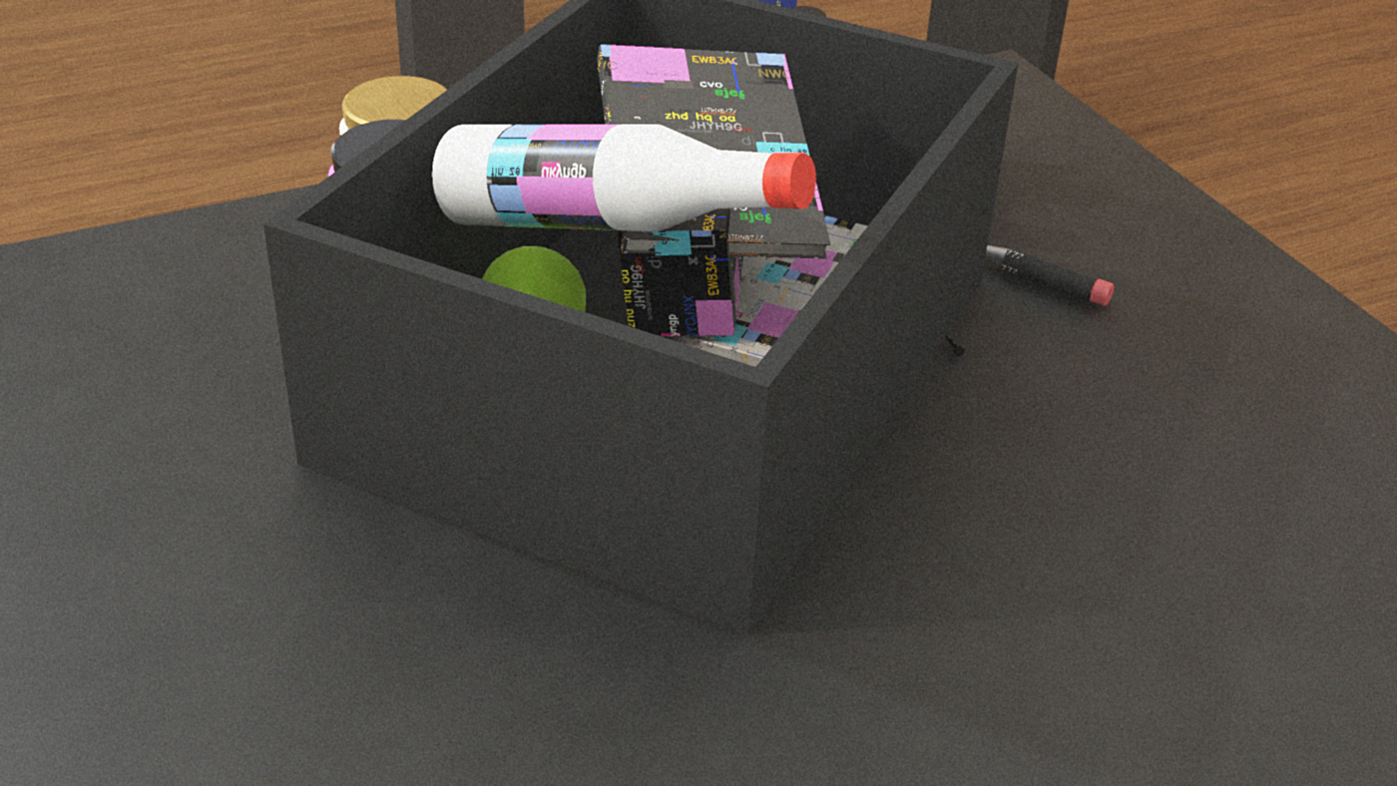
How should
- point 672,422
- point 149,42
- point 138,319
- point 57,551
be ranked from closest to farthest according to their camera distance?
point 672,422 < point 57,551 < point 138,319 < point 149,42

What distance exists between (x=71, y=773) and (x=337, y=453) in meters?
0.244

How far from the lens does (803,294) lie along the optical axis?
105.0 centimetres

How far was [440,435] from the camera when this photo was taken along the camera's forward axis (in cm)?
93.0

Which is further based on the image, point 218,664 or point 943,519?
point 943,519

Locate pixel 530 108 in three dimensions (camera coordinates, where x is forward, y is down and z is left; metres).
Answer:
(1.111, -0.190, 0.112)

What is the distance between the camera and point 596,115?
3.954 feet

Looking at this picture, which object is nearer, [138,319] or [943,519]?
[943,519]

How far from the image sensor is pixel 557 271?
105.5 centimetres

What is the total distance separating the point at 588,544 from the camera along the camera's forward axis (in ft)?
3.031

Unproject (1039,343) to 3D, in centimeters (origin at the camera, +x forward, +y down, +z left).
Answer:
(113.4, -3.4, -23.2)

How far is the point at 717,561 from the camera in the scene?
0.884 metres

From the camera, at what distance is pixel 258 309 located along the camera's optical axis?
1.130m

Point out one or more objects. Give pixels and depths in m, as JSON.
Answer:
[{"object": "bottle", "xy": [605, 177], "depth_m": 0.921}]

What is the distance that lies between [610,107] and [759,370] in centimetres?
28.9

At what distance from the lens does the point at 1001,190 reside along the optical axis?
129.6 centimetres

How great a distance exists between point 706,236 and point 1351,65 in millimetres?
2588

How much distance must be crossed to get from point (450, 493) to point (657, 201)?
20.5cm
